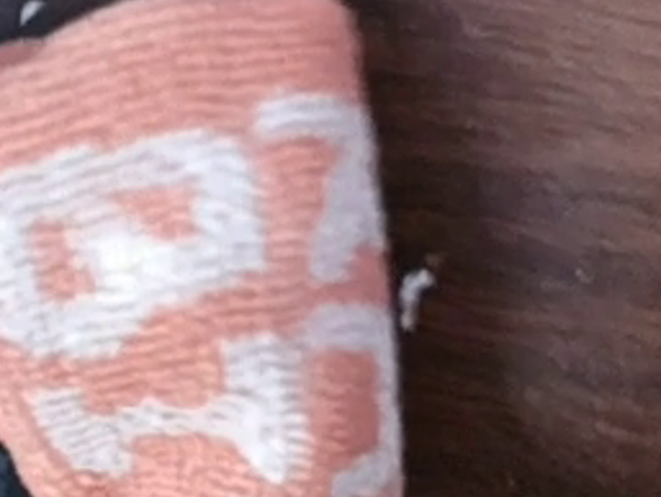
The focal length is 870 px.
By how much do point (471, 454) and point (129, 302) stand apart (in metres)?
0.04

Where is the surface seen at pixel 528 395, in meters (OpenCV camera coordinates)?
(0.020, 0.015, 0.087)

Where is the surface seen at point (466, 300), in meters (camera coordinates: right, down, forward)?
(0.014, 0.005, 0.089)

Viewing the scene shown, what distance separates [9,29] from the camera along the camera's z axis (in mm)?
116

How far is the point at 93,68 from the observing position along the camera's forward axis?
68 millimetres

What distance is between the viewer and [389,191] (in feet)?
0.30

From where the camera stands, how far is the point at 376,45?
0.09m

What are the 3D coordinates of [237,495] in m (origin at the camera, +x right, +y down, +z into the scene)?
(-0.007, 0.020, 0.069)

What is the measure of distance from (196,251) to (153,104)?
1.2 cm

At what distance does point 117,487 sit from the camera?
0.07 m

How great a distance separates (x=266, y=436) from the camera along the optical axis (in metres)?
0.07

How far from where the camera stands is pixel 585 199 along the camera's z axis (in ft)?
0.27

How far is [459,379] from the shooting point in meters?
0.09

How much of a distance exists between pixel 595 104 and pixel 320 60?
0.03 m

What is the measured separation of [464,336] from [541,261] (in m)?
0.01

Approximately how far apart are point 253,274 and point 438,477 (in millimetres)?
37

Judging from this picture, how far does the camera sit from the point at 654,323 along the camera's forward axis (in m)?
0.08
